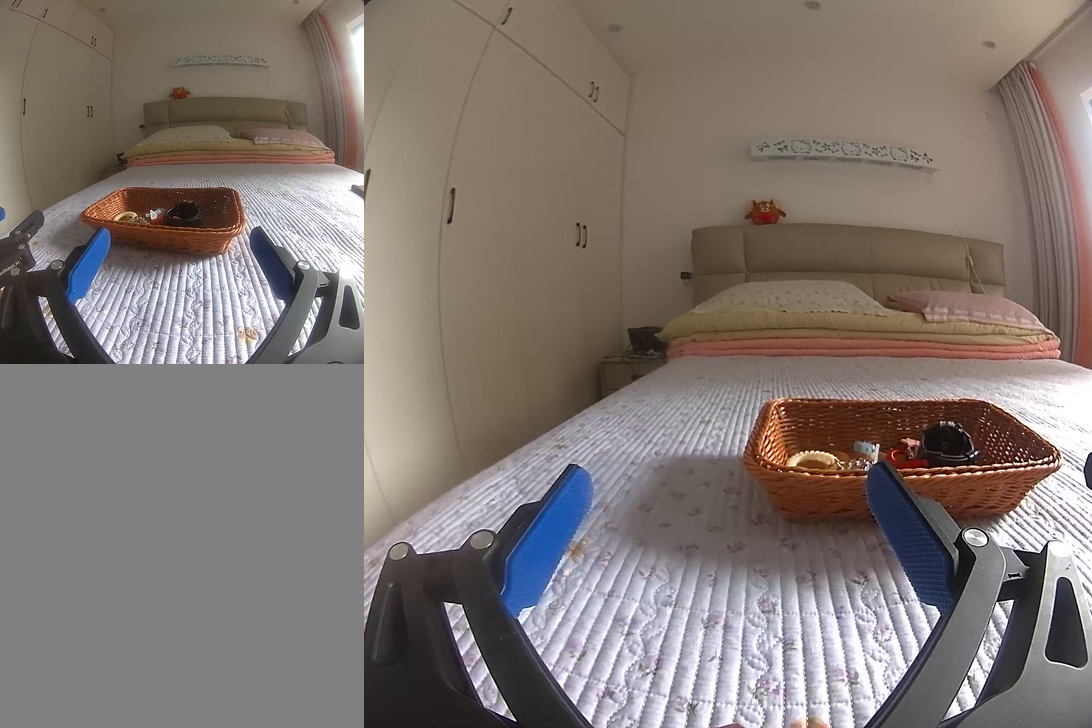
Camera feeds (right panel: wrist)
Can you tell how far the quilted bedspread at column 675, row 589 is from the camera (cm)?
Approximately 18.8 cm.
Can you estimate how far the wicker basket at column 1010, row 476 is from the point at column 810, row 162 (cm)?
205.3 cm
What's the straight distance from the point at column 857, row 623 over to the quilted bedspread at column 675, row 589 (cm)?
Around 11.7 cm.
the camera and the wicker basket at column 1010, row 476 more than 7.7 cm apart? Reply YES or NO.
YES
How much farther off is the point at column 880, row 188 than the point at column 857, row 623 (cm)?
By about 156.8 cm.
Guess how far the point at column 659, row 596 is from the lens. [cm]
Roughly 18.0 cm from the viewpoint.
